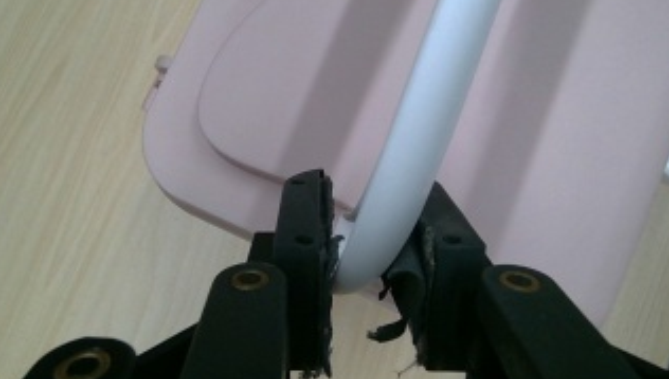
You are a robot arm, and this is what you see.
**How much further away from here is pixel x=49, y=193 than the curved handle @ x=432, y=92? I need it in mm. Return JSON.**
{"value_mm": 224}

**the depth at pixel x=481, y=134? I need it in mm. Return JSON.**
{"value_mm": 134}

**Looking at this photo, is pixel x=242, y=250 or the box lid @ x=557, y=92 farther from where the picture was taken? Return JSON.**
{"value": "pixel x=242, y=250"}

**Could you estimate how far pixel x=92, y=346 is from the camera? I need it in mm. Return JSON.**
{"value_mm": 61}

